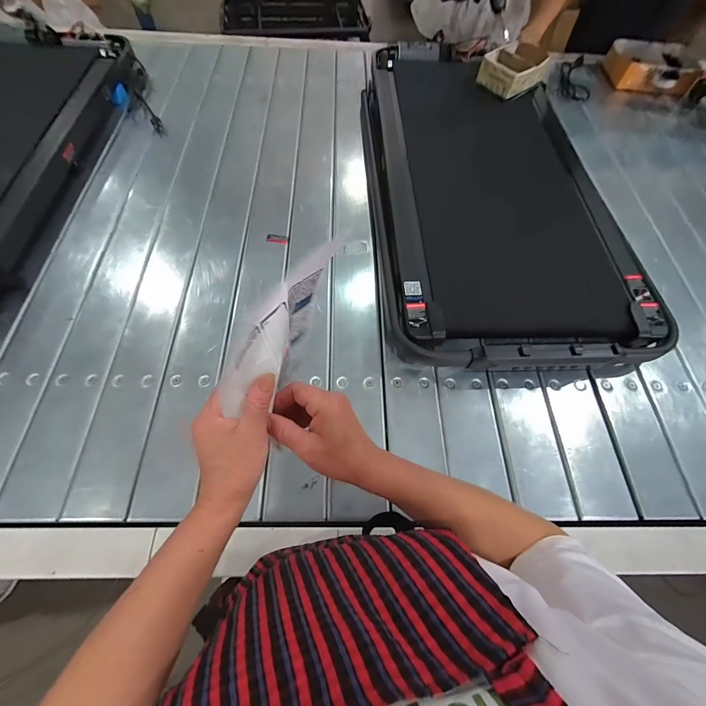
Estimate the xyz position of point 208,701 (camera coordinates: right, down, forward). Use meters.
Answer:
(-0.075, 0.181, 0.177)

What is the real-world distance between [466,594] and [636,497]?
0.559 m

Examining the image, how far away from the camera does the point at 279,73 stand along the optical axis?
3.870 feet

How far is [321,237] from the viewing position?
0.819 m

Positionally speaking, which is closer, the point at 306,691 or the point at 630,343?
the point at 306,691

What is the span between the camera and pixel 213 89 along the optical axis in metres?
1.121

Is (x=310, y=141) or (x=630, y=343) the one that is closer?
(x=630, y=343)

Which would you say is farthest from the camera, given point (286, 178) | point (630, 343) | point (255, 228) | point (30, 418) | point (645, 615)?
point (286, 178)

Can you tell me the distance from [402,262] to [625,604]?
1.926 feet

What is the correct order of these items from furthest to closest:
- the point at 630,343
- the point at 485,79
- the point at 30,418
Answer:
1. the point at 485,79
2. the point at 630,343
3. the point at 30,418

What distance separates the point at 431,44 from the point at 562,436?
48.99 inches

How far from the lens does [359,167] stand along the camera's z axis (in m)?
0.926

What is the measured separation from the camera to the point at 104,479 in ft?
1.834

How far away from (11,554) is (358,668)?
0.582 m

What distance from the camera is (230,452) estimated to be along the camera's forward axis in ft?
0.898

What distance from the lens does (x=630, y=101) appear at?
123.1 cm

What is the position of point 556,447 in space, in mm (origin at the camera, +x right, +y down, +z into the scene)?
(356, 164, 606)

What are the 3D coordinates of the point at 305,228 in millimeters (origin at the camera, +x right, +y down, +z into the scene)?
(-116, -304, 834)

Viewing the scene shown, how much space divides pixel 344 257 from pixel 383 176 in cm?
24.1

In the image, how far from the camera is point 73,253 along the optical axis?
76.2 centimetres

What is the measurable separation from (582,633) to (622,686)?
0.098 feet

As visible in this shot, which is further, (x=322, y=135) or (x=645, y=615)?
(x=322, y=135)

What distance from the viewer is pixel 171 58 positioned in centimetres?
116.3
